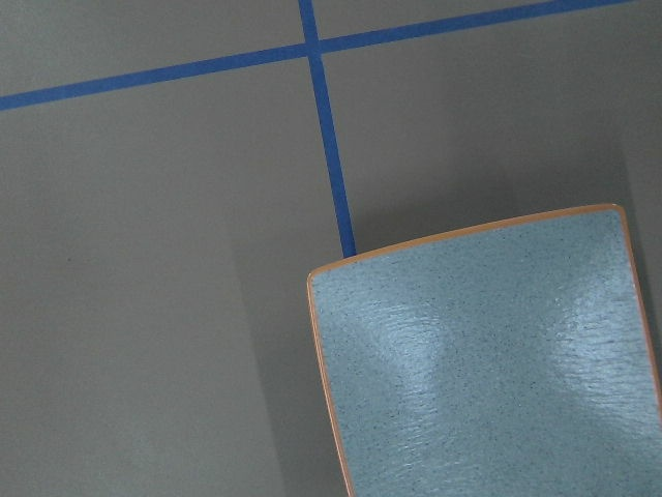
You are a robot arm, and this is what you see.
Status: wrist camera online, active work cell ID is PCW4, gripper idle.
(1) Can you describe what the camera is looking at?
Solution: The view shows a plain grey surface with thin dark blue lines crossing on it. A flat, speckled pale blue-grey item with an orange-brown edge is at the lower right, partly cut off by the frame. Nothing else is resting on the surface in view.
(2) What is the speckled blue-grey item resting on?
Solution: A grey surface with blue lines
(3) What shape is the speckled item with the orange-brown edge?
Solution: It looks roughly square with slightly rounded corners, though part of it is out of view.
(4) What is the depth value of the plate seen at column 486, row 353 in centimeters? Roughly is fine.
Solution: 31 cm
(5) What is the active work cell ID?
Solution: The active work cell ID is PCW4.
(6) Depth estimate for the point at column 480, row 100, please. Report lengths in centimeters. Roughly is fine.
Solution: 36 cm
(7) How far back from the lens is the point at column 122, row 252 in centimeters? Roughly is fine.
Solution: 36 cm
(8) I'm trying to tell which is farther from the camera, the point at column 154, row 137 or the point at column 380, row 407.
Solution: the point at column 154, row 137
